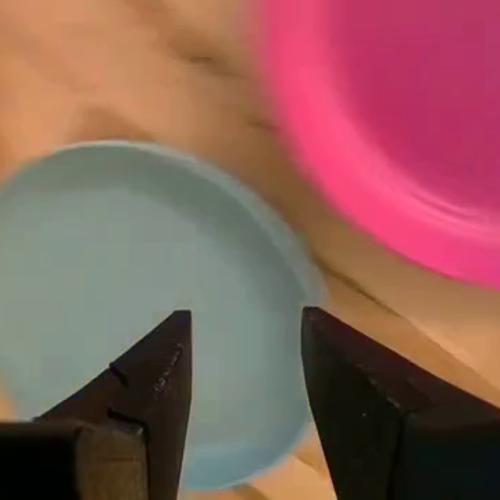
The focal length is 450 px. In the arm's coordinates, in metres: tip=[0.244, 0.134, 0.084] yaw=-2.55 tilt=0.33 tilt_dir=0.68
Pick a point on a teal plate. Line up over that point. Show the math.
Teal plate: pixel (122, 235)
Spot straight below the gripper: (303, 211)
Gap right in the image ≈ -0.086 m
Gap up in the image ≈ -0.019 m
Image right, in the arm's axes = (cos(yaw), sin(yaw)) = (cos(-2.55), sin(-2.55)) = (-0.830, -0.558)
Image up, in the arm's axes = (-sin(yaw), cos(yaw)) = (0.558, -0.830)
Move = gap right · image right + gap up · image up = -0.086 · (-0.830, -0.558) + (-0.019) · (0.558, -0.830) = (0.061, 0.064) m
New position = tip + move = (0.244, 0.134) + (0.061, 0.064) = (0.305, 0.198) m
Length of the move = √(0.061² + 0.064²) = 0.088 m
Lined up to begin with (within 0.02 m)? 0.088 ≥ 0.02, so no
